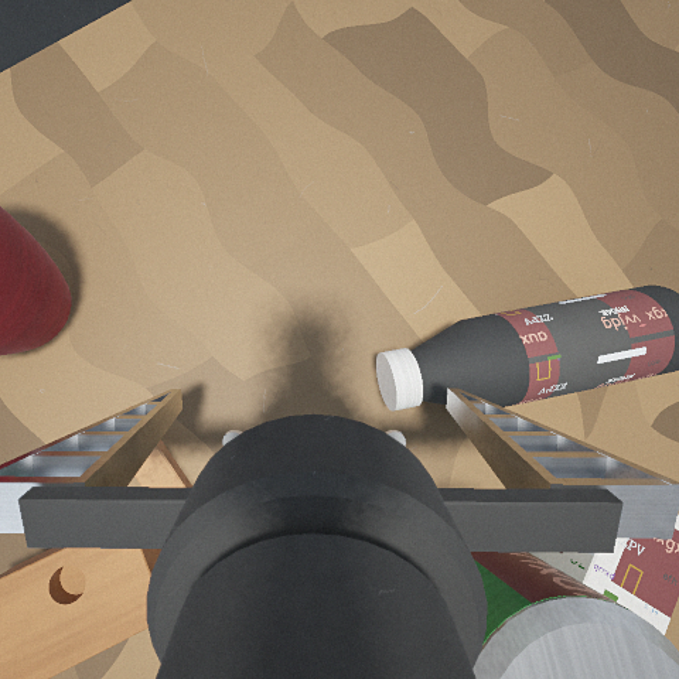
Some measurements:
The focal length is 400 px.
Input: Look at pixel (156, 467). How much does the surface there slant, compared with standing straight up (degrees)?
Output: 90
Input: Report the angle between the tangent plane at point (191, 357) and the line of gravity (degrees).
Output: 90
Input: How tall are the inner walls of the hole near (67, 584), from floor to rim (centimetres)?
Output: 1
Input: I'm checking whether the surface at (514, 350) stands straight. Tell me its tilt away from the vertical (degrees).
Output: 84
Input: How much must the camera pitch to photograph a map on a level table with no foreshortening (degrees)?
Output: 13
